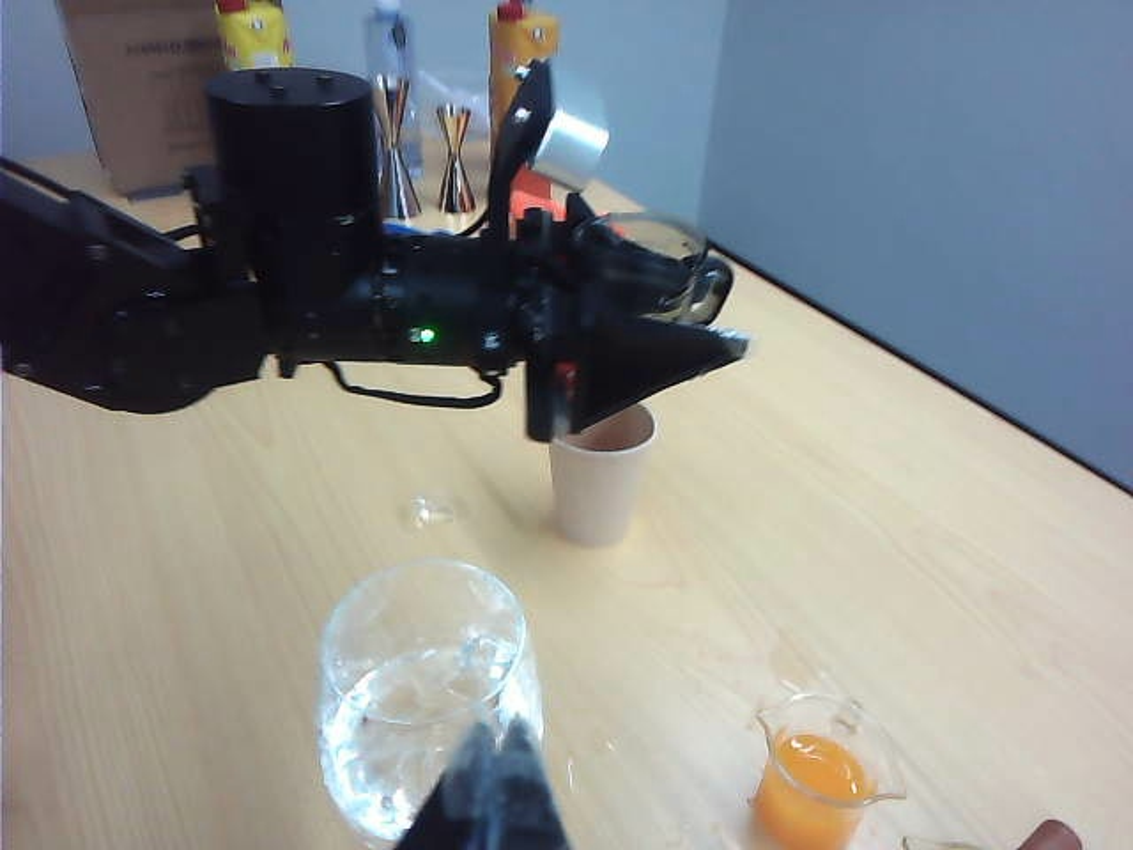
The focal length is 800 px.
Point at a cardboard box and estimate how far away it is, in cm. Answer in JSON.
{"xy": [133, 80], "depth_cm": 96.1}
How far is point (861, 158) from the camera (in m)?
2.135
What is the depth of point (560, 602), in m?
0.525
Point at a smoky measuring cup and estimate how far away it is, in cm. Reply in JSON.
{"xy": [659, 248], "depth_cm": 36.6}
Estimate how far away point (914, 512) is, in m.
0.614
